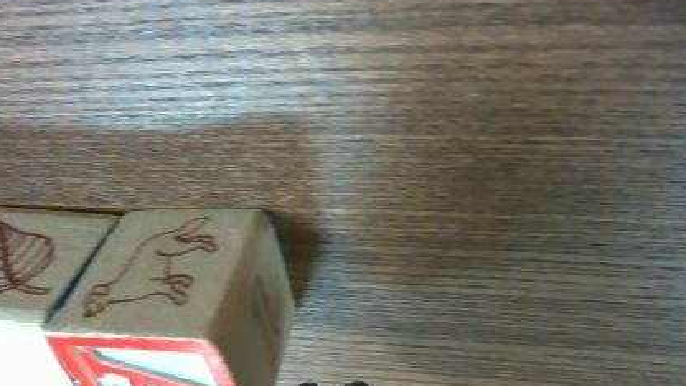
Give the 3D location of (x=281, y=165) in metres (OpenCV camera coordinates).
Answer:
(-0.011, -0.005, 0.091)

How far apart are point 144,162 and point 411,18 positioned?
5.3 centimetres

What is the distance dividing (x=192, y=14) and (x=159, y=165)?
0.03m

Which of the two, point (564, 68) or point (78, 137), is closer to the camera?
point (564, 68)

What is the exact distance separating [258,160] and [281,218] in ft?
0.04

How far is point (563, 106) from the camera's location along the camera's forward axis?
0.252 feet

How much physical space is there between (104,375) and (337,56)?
62 millimetres

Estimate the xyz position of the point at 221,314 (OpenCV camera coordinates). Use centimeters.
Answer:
(-1.8, 1.9, 8.1)

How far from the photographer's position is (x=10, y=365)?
88mm

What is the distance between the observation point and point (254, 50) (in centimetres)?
7.9

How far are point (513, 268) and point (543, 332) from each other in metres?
0.02

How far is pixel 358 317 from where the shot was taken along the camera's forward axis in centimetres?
11.2

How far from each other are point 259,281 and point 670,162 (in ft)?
0.22

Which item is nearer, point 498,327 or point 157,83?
point 157,83

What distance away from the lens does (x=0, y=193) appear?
0.11m

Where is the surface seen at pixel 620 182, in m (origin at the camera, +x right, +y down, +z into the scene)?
(0.043, -0.002, 0.083)

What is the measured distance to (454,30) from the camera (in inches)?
2.88

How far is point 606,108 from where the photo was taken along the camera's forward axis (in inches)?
2.99

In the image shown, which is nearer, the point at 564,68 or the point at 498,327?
the point at 564,68

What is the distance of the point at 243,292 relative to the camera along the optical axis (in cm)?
8.7

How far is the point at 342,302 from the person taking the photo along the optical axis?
0.11 metres
